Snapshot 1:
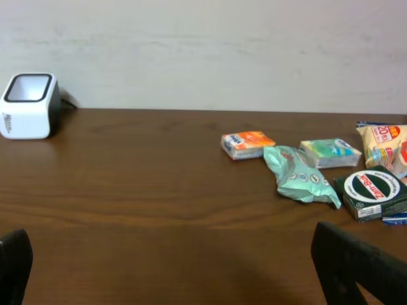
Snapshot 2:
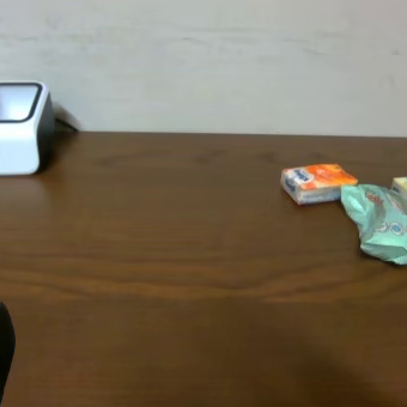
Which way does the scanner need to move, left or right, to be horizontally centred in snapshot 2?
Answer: right
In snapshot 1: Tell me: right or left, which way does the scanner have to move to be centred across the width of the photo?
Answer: right
